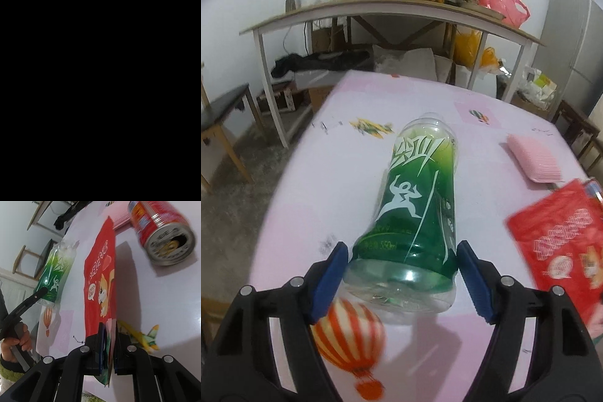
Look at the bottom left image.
Question: How much farther away does the surface at (152, 285) sit than the surface at (141, 351)?
[A] 20.4 inches
[B] 2.5 inches
[C] 10.2 inches
[D] 5.1 inches
Answer: B

Question: How much farther away does the surface at (44, 227) sit than the surface at (87, 298)?
[A] 19.0 inches
[B] 27.8 inches
Answer: B

Question: How much farther away does the surface at (178, 342) sit than the surface at (127, 363)?
[A] 1.9 inches
[B] 0.7 inches
[C] 1.1 inches
[D] 0.4 inches
Answer: C

